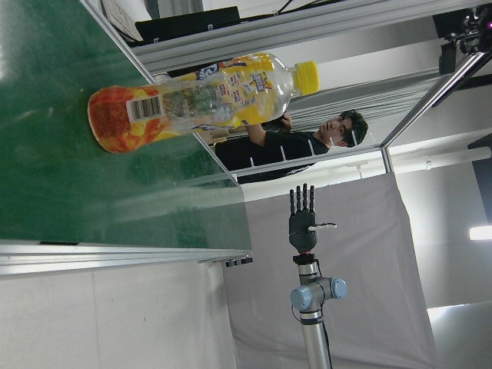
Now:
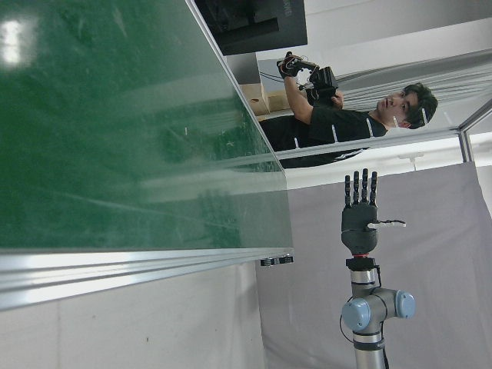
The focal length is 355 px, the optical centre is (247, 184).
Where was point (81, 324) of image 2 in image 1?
[105, 304]
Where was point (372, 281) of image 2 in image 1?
[315, 272]
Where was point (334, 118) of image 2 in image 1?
[282, 140]
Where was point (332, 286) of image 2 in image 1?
[287, 280]
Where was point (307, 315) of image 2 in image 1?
[268, 307]
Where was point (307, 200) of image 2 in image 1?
[264, 209]
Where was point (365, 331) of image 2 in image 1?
[308, 310]
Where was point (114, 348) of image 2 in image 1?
[125, 322]
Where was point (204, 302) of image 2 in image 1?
[181, 296]
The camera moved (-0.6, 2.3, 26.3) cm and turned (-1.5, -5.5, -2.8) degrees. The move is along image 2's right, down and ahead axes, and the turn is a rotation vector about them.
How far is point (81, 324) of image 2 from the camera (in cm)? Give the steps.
Same point in image 1: (105, 304)
Lens distortion: small
Without the rotation = (105, 304) rotated by (1.5, 5.5, 2.8) degrees = (139, 284)
Shift in x = 139 − 81 = 58 px
Pixels from centre = 139 − 247 = -108 px
Depth = (focal length × move right − pixels from centre × move ahead) ÷ shift = (355 × (-0.6) − (-108) × 26.3) ÷ 58 = (-213 − (-2840.4)) ÷ 58 = 2627.4 ÷ 58 = 45.3 cm
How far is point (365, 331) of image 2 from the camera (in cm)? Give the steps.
Same point in image 1: (308, 310)
Lens distortion: small
Without the rotation = (308, 310) rotated by (1.5, 5.5, 2.8) degrees = (337, 306)
Shift in x = 337 − 365 = -28 px
Pixels from centre = 337 − 247 = 90 px
Depth = (focal length × move right − pixels from centre × move ahead) ÷ shift = (355 × (-0.6) − 90 × 26.3) ÷ (-28) = (-213 − 2367) ÷ (-28) = -2580 ÷ (-28) = 92.1 cm
